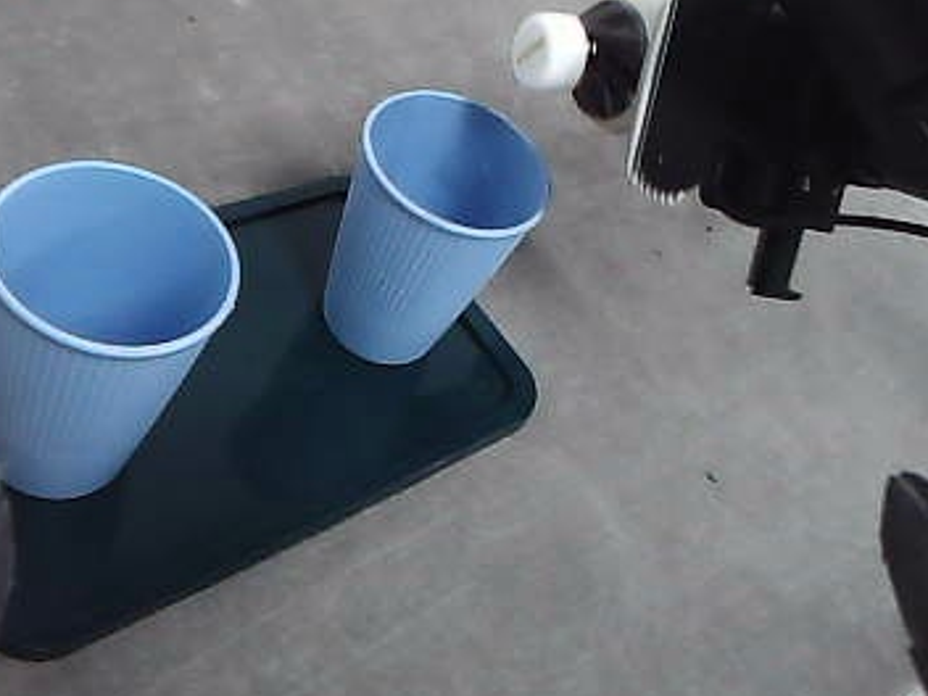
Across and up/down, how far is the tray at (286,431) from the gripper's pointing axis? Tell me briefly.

The gripper should go 2.7 inches left and 7.2 inches down.

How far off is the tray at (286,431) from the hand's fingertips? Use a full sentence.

The gap from the gripper tips to the tray at (286,431) is around 15.2 inches.

